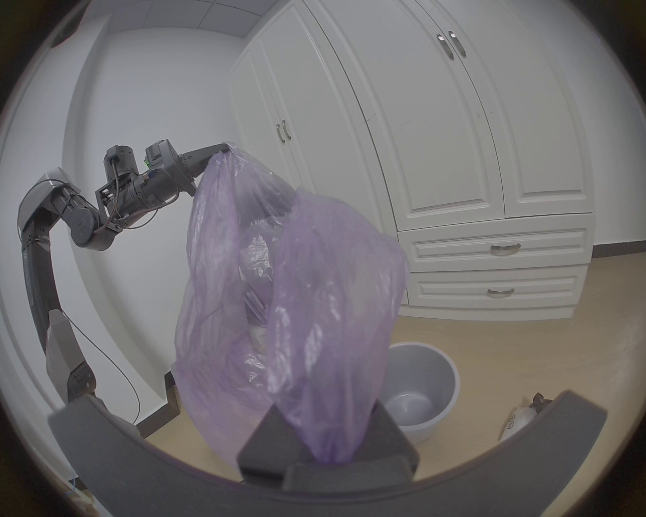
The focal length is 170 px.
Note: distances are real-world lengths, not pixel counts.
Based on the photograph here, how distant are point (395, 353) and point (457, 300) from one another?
0.426 meters

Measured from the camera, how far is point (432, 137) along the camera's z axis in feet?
1.439

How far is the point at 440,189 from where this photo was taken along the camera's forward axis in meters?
0.500

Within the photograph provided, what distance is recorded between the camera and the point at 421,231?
1.958ft

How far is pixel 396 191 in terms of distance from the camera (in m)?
0.592

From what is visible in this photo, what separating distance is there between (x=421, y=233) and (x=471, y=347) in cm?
48.8

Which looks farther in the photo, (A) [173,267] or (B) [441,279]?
(A) [173,267]

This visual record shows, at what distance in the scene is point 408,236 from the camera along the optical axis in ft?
2.082

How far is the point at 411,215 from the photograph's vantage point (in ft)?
1.962

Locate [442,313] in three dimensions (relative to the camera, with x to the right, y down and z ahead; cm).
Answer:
(54.5, 24.9, 67.9)

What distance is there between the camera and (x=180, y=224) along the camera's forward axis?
31.46 inches

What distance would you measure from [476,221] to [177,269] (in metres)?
1.391

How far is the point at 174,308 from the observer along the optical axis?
0.786 metres

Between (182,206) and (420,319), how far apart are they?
4.581 ft

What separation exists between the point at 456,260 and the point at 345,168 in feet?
1.847

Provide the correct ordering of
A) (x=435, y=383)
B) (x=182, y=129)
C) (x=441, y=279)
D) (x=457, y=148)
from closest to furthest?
(x=435, y=383) → (x=457, y=148) → (x=441, y=279) → (x=182, y=129)

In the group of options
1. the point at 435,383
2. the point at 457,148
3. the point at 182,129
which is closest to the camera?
the point at 435,383

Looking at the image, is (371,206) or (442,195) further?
(371,206)

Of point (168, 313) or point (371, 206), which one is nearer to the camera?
point (371, 206)

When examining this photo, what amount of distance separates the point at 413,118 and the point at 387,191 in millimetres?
276

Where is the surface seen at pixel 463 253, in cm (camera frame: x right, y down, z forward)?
(51.2, -2.1, 52.9)

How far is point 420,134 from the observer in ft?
1.492

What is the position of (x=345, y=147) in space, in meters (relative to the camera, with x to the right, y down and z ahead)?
(0.089, -0.448, 0.625)
